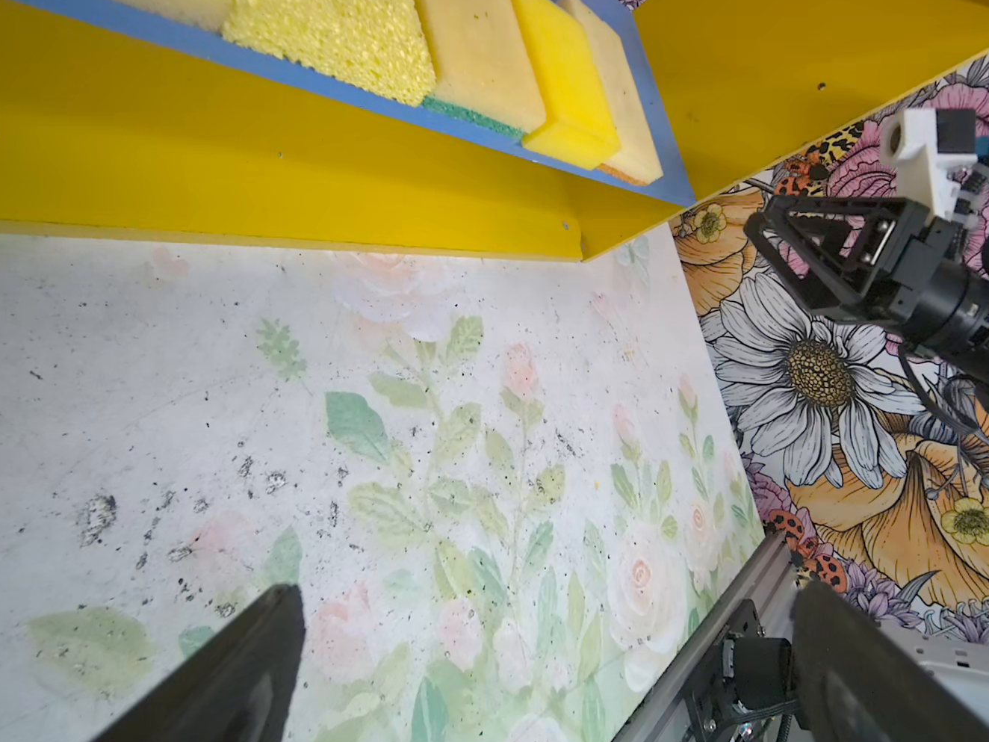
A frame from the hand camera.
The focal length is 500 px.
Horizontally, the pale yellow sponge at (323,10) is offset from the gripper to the left.
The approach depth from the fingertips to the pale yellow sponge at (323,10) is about 6 in.
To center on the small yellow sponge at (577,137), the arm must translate right.
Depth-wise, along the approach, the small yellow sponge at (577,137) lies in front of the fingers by 10 in.
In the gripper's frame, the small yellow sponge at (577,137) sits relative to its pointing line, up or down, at 2 in up.
